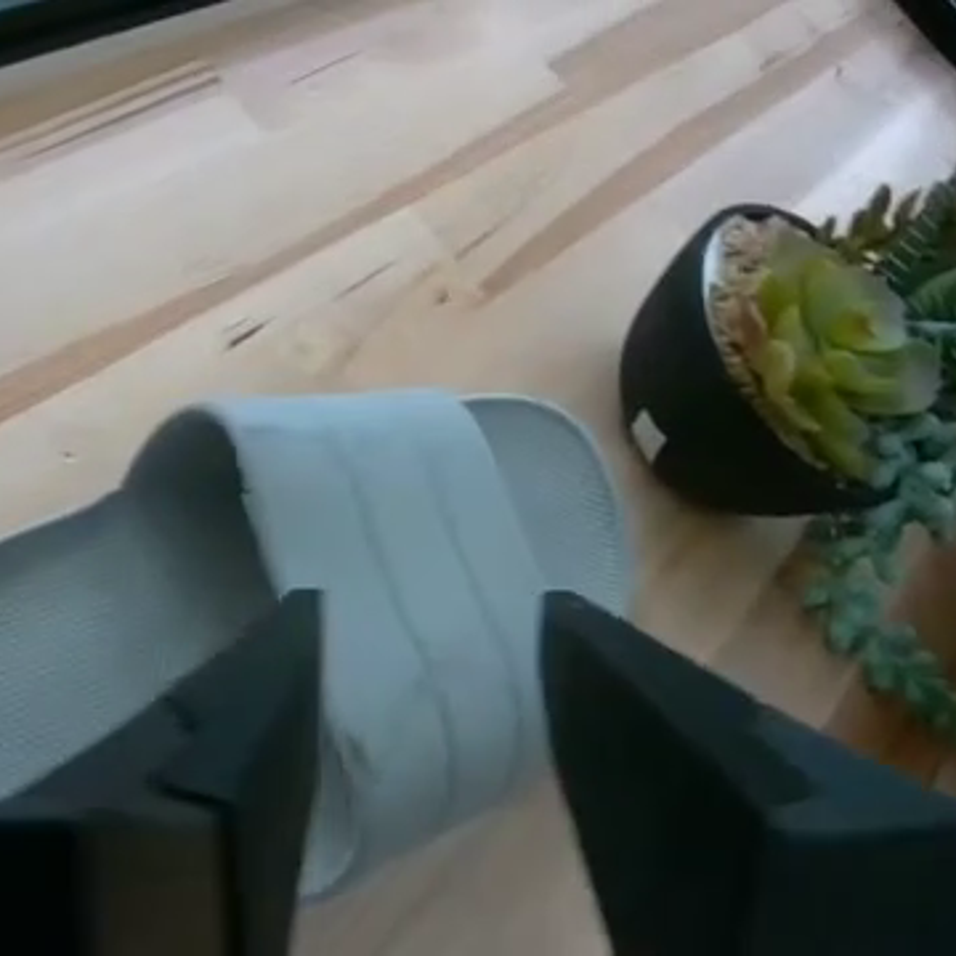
Operator: If the shelved grey slide @ x=420, y=503 and the small potted succulent @ x=845, y=354 are sorted by x with reverse=False, which ends up last, the shelved grey slide @ x=420, y=503 or the small potted succulent @ x=845, y=354?
Options: the small potted succulent | the shelved grey slide
Robot: the small potted succulent
Operator: Pushing the small potted succulent @ x=845, y=354 leftward: does that bring it nearer the image centre?
Options: yes | no
Robot: yes
Operator: Plotting raw top-origin pixel (x, y) centers on a standard y-up chart, which point sits nearer the chart's top, the shelved grey slide @ x=420, y=503 or the small potted succulent @ x=845, y=354?
Options: the small potted succulent | the shelved grey slide
Robot: the shelved grey slide
